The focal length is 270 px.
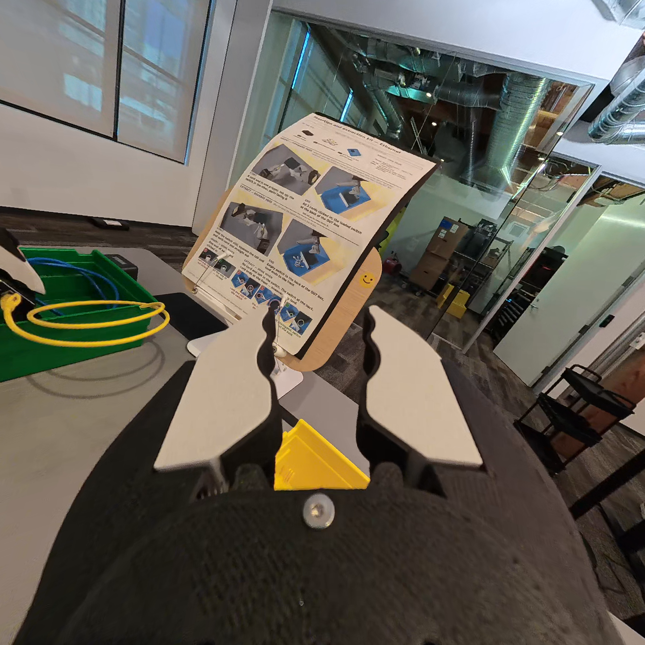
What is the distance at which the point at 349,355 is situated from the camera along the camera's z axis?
2.36 m

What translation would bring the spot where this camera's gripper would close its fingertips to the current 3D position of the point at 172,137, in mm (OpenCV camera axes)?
(-1588, -1957, 2728)

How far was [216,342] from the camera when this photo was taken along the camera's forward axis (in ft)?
0.33

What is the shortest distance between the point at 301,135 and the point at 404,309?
4.25 metres

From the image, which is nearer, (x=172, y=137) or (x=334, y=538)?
(x=334, y=538)

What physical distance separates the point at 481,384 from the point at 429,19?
329.2 cm

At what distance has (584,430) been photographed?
1.87 meters

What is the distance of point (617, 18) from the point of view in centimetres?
164.1

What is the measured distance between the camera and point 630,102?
1.97 m

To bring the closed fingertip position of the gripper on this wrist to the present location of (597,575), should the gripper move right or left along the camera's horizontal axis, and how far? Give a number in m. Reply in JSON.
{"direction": "right", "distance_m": 1.406}

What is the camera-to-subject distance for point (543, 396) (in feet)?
6.93

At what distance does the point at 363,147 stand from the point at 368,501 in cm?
57.5

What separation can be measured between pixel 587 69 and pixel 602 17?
0.27 meters

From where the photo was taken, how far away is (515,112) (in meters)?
3.29

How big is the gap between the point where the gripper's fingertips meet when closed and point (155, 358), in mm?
479

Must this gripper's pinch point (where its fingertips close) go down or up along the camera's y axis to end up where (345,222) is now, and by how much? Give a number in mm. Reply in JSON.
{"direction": "up", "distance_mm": 155}

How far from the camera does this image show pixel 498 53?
6.478 feet

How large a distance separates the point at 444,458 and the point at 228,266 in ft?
1.61

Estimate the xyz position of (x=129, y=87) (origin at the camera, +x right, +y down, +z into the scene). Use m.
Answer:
(-1.701, -2.069, 2.385)

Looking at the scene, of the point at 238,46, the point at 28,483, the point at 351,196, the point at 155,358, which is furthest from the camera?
the point at 238,46

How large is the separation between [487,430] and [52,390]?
0.53 metres

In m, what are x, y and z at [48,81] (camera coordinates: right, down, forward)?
(-2.024, -1.777, 1.997)

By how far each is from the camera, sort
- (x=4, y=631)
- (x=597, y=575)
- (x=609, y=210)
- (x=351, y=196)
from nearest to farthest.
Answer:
(x=4, y=631)
(x=351, y=196)
(x=597, y=575)
(x=609, y=210)

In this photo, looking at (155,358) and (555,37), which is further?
(555,37)

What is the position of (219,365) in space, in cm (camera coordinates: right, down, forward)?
(-3.4, 1.4, 9.0)

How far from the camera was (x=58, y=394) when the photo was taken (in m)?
0.38

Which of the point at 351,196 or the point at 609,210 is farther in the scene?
the point at 609,210
